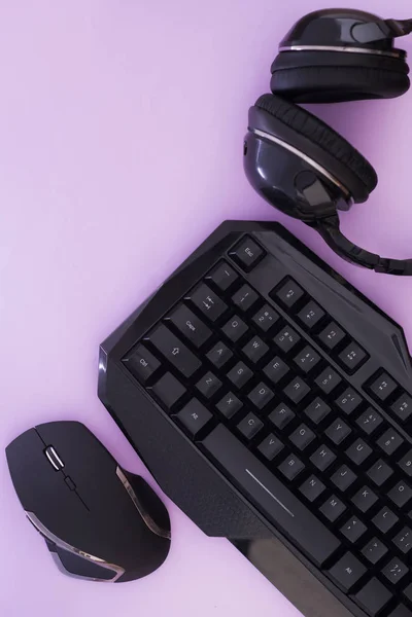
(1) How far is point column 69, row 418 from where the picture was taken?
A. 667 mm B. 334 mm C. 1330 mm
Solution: A.
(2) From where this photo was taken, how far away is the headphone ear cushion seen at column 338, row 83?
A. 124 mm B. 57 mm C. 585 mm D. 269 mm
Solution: C.
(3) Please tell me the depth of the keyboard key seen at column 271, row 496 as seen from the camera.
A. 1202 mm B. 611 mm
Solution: B.
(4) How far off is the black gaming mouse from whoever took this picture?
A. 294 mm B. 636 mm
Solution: B.
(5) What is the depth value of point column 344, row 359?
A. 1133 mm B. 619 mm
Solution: B.
